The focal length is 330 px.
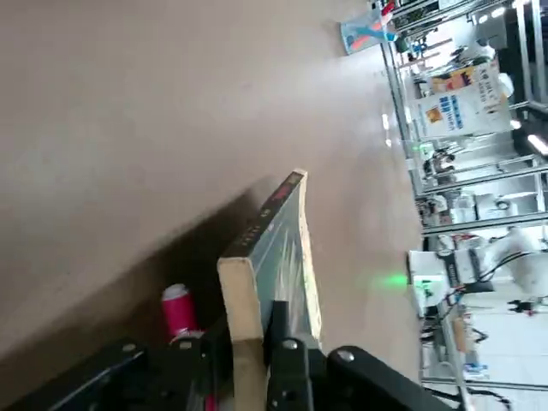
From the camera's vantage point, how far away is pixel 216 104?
289 mm

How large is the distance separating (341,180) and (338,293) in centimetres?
21.2

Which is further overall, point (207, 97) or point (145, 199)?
point (207, 97)

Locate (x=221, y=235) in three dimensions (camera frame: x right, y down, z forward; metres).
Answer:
(-0.043, 0.020, 0.265)

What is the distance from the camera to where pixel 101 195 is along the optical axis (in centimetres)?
17.9

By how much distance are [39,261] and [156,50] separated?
164mm

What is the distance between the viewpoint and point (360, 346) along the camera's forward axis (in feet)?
1.72

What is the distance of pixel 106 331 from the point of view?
0.17 metres

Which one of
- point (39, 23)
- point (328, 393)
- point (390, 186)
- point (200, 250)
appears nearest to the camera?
point (328, 393)

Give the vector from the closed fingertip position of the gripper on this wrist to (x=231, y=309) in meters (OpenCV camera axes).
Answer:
(-0.007, -0.017, -0.042)

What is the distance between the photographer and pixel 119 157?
0.19 meters

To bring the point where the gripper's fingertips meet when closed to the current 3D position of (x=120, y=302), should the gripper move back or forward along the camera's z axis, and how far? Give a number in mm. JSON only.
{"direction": "forward", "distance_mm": 21}

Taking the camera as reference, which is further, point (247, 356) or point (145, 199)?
point (145, 199)

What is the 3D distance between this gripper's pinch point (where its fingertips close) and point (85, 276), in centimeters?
8.8

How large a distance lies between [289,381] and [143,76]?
211mm

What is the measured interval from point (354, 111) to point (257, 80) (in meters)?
0.50

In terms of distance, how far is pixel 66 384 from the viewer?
3.38 inches

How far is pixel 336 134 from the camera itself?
2.022 ft

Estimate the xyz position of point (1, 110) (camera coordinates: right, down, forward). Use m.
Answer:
(-0.120, -0.044, 0.144)

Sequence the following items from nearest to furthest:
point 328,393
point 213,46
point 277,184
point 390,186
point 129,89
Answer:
point 328,393 → point 129,89 → point 213,46 → point 277,184 → point 390,186

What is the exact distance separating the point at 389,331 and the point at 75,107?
72.7 centimetres

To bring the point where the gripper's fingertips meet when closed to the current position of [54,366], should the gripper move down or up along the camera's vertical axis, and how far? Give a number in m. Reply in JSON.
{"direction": "down", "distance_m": 0.018}

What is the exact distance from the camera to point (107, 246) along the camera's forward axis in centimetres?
17.6

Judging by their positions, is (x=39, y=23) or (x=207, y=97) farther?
(x=207, y=97)

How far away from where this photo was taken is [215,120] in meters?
0.28

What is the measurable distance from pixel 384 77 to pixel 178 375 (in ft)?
5.36

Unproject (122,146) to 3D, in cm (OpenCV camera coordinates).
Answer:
(-9.1, -3.8, 19.6)
